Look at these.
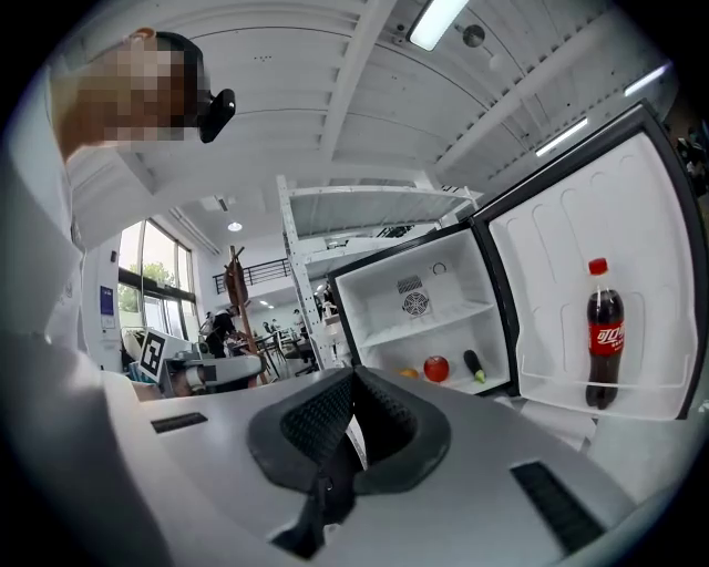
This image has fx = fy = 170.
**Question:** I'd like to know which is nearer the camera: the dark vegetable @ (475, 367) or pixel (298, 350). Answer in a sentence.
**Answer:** The dark vegetable @ (475, 367) is closest.

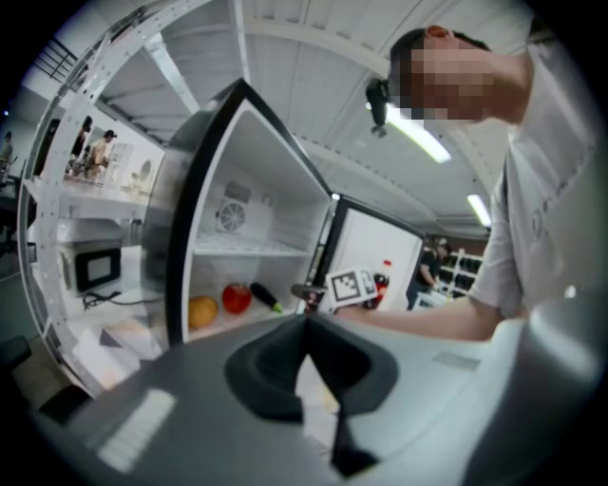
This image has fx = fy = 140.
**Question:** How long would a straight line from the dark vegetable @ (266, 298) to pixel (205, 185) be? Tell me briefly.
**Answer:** Just about 402 mm.

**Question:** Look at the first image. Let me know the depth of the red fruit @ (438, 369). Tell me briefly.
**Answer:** About 440 mm.

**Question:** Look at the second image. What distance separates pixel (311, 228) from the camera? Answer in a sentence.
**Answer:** I'd say 477 mm.

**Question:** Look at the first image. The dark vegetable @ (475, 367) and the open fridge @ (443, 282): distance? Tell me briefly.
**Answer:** ~297 mm

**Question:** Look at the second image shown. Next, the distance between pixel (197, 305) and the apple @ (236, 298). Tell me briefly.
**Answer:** About 102 mm, straight-line.

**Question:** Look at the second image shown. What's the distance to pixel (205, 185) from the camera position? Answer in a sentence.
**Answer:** It's 135 mm away.

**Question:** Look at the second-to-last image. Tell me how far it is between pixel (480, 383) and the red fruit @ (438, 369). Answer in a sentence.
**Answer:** The distance is about 128 mm.

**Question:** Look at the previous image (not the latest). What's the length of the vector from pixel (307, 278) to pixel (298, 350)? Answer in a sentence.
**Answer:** It's about 1580 mm.

